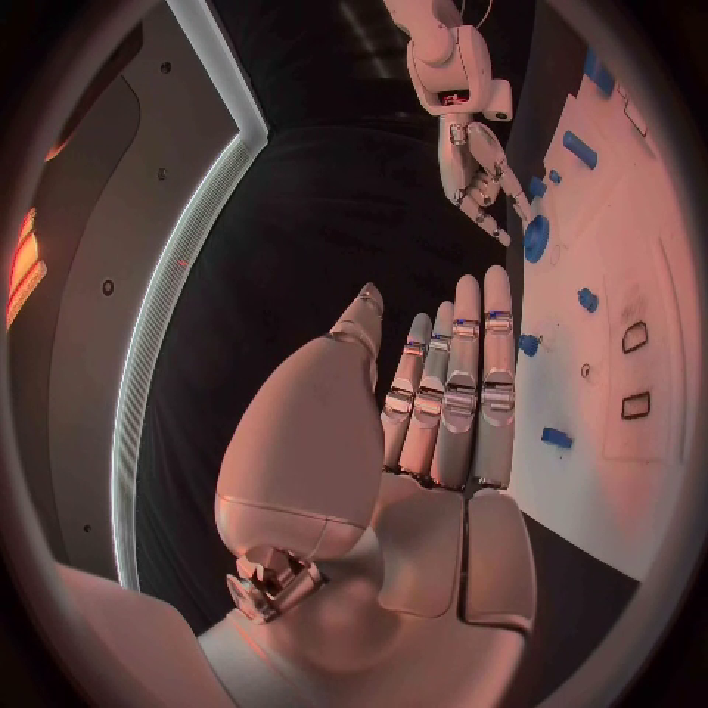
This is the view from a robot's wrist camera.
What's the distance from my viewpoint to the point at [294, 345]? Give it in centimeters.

62.5

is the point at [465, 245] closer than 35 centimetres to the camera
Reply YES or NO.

NO

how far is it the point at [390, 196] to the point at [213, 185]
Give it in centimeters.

104.7

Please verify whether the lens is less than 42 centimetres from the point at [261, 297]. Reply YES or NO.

NO

